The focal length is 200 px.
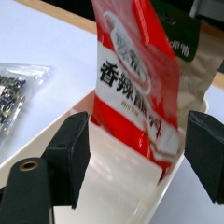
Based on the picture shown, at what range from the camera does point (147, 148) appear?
0.221 metres

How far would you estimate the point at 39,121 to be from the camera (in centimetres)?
30.5

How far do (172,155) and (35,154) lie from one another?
150 mm

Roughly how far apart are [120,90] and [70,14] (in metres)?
0.419

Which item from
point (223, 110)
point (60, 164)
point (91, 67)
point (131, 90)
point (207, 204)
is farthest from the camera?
point (91, 67)

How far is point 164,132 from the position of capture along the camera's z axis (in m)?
0.177

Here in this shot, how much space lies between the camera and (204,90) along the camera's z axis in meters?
0.207

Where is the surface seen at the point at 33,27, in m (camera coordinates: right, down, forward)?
(-0.180, -0.193, 0.469)

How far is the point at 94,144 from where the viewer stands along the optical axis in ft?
0.898

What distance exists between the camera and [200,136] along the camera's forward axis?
8.3 cm

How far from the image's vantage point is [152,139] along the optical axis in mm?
201

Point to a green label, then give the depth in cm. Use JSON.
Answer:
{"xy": [179, 31], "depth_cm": 18.8}

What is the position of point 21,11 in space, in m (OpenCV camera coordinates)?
(-0.225, -0.251, 0.514)

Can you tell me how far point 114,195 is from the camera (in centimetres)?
23.9

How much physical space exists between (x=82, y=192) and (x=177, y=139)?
0.442 ft

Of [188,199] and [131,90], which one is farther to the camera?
[188,199]

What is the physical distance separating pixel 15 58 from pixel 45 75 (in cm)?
8.5

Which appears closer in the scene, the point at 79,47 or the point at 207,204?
the point at 207,204

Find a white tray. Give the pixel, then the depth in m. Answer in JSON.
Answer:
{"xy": [39, 140], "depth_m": 0.231}
